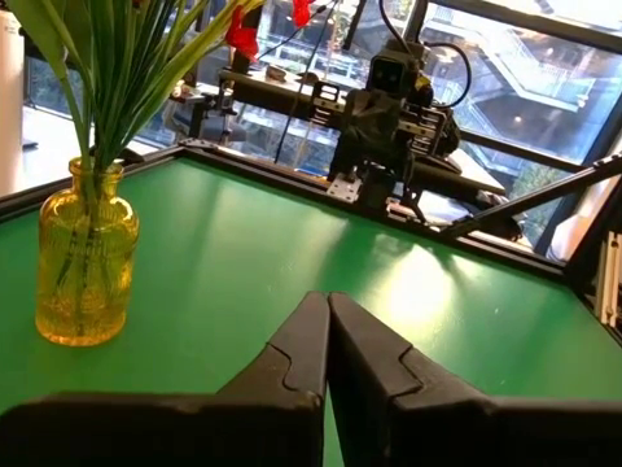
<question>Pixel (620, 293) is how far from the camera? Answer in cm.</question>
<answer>Around 67.1 centimeters.</answer>
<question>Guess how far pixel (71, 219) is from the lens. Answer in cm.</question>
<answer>Around 25.0 centimeters.</answer>
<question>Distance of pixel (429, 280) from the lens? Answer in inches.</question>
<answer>Around 23.0 inches.</answer>
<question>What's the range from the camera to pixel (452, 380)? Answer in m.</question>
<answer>Around 0.063 meters.</answer>
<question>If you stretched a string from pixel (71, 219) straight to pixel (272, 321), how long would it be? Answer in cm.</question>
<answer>Around 20.2 centimeters.</answer>
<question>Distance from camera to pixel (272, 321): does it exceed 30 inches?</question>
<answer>No.</answer>
